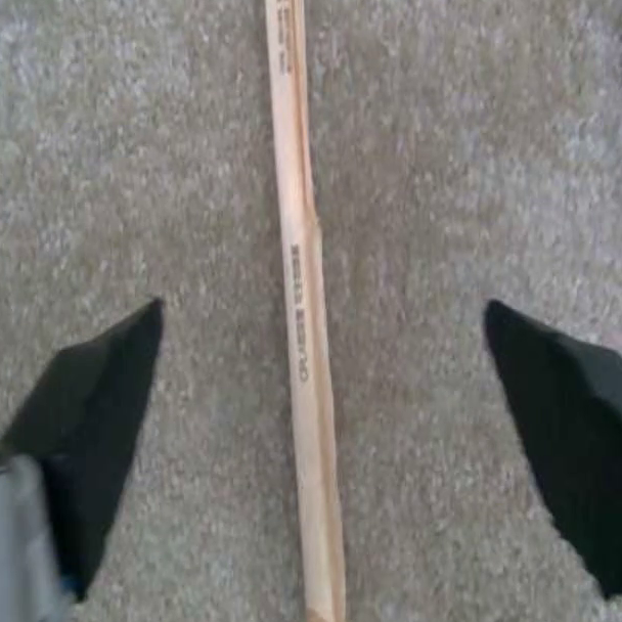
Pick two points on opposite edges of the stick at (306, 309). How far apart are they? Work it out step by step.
True size ≈ 1.4 cm
Edges: (286, 311), (326, 308)
Size in pixels = sqrt((326 - 286)^2 + (311 - 308)^2) = 40 px
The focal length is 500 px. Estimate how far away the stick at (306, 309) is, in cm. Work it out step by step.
Distance = focal length * true size / size in pixels = 500 * 1.4 / 40 = 17.5 cm
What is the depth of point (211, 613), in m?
0.186
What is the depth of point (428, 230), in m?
0.192
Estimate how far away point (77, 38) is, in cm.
19.5
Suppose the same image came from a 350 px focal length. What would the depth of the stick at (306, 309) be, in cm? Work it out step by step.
Distance = focal length * true size / size in pixels = 350 * 1.4 / 40 = 12.2 cm
